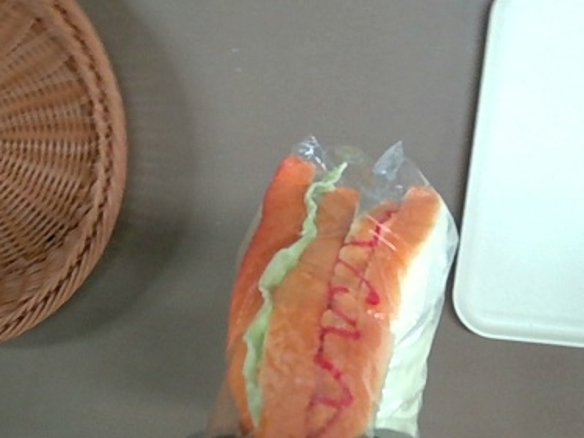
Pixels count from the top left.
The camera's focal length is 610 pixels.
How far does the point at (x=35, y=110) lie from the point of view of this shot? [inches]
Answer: approx. 17.6in
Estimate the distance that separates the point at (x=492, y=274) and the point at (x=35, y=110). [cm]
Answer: approx. 35.1cm
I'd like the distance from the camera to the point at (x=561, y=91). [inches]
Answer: approx. 16.4in
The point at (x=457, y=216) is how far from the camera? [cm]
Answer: approx. 44.2cm
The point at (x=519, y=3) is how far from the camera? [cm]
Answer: approx. 41.0cm
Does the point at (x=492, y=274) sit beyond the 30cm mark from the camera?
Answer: yes
